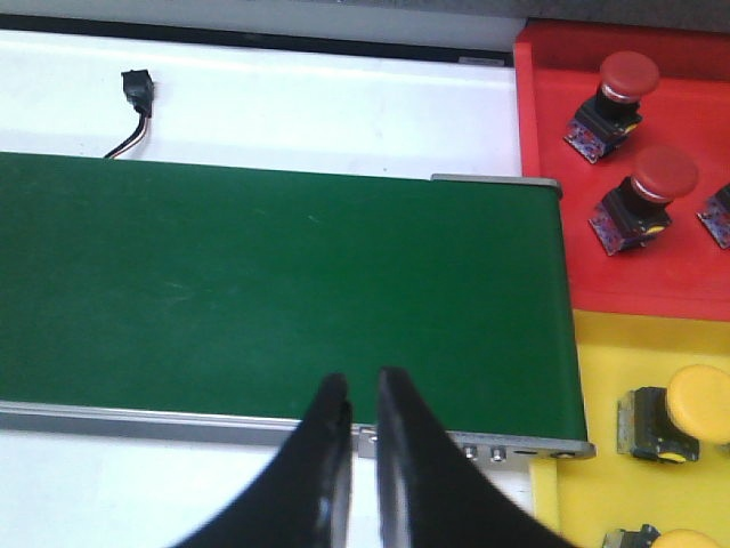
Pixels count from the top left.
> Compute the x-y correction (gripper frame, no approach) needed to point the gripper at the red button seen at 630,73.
17.0 centimetres to the right, 5.6 centimetres up
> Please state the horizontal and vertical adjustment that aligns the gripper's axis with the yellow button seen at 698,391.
15.7 centimetres to the right, 8.2 centimetres down
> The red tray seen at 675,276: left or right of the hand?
right
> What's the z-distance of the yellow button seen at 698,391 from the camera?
27.1 centimetres
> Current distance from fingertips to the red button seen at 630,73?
34.2 centimetres
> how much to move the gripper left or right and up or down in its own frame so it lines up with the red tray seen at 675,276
20.8 centimetres to the right, 7.4 centimetres down
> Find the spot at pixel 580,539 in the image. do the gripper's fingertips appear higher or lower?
higher
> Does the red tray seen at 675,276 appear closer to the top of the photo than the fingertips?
yes
